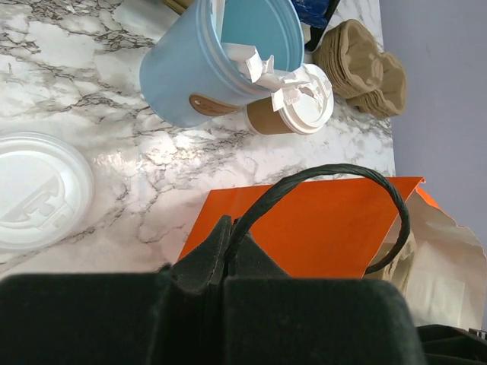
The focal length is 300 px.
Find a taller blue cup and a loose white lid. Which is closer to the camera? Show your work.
Taller blue cup: pixel (191, 84), depth ≈ 27.3 cm
Loose white lid: pixel (38, 190), depth ≈ 23.9 cm
Comparison: 23.9 < 27.3
Closer: loose white lid
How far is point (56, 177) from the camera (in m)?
0.248
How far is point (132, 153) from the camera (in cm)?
33.3
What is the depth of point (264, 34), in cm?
30.7
